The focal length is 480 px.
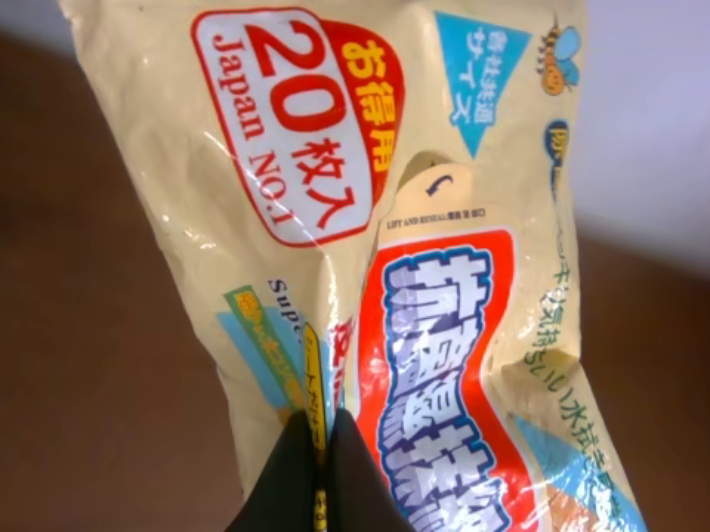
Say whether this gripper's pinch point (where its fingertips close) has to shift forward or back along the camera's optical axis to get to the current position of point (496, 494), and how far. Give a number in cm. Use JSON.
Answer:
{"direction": "forward", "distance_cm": 2.4}

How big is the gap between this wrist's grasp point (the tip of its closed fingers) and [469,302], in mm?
50

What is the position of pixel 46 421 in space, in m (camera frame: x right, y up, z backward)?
(-0.225, -0.114, -0.334)

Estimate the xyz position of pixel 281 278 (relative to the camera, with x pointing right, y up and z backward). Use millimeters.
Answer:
(-13, -2, -84)

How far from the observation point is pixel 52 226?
0.383 metres

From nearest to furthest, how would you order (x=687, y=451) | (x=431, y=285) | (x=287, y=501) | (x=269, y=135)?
(x=287, y=501) < (x=269, y=135) < (x=431, y=285) < (x=687, y=451)

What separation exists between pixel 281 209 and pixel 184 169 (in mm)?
20

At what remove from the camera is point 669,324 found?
0.773 meters

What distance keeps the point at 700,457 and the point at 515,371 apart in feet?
2.430

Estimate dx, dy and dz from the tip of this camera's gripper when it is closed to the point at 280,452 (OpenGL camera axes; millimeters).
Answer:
(-5, 4, 19)

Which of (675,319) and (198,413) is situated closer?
(198,413)

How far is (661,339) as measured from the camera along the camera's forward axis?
2.450ft

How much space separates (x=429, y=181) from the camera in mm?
114

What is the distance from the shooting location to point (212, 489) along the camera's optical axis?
0.373 m

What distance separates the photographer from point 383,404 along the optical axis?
0.357 ft

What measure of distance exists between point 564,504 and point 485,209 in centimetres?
8.0

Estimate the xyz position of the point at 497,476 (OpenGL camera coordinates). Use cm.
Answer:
(3.5, -5.2, -12.0)

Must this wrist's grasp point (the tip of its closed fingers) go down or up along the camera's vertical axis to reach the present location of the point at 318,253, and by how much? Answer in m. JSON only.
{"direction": "up", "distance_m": 0.036}

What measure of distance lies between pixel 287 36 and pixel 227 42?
0.011 m

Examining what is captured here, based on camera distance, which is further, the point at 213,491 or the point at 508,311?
the point at 213,491

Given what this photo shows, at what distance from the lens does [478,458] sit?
0.120 m

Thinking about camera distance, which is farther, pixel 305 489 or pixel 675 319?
pixel 675 319

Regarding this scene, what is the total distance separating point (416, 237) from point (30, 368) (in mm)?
352

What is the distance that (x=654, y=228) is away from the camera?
0.707 m

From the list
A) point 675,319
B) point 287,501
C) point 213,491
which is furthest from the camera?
point 675,319

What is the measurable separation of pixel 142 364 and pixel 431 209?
0.340 meters

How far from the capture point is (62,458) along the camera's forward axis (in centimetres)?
33.1
